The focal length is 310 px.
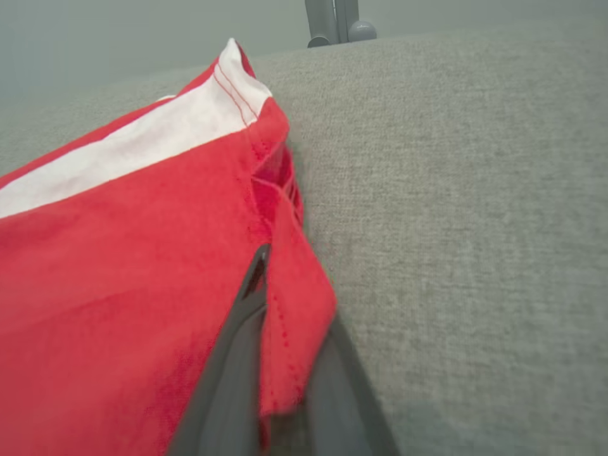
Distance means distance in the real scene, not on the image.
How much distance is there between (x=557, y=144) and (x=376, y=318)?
0.087m

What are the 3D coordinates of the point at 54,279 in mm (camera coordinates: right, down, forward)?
(-92, 19, 105)

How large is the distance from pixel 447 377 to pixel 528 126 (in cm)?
9.5

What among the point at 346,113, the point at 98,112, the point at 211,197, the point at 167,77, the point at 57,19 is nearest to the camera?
the point at 211,197

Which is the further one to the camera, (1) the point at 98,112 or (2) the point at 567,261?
(1) the point at 98,112

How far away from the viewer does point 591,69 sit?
0.132 meters

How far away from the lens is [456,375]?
76 millimetres

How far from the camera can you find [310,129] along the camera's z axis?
0.140 metres

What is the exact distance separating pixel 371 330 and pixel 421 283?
0.019 metres

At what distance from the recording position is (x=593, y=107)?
4.64 inches

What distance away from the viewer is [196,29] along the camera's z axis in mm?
479

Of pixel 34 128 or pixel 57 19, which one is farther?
pixel 57 19

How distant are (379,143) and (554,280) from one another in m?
0.071

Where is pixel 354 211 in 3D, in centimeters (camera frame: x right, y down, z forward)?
(1.7, -0.6, 10.8)

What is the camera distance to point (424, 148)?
0.120 metres

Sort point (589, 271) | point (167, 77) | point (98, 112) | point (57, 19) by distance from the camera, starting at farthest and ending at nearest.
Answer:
point (57, 19)
point (167, 77)
point (98, 112)
point (589, 271)

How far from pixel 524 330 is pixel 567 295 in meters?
0.015

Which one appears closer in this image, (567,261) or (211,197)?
(567,261)

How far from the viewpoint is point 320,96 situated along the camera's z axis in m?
0.156

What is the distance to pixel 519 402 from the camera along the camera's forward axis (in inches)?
2.82

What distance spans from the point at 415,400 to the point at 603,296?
5.3cm

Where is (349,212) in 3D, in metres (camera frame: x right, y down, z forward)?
(0.015, -0.005, 0.108)

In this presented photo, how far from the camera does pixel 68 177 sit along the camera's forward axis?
0.433 ft
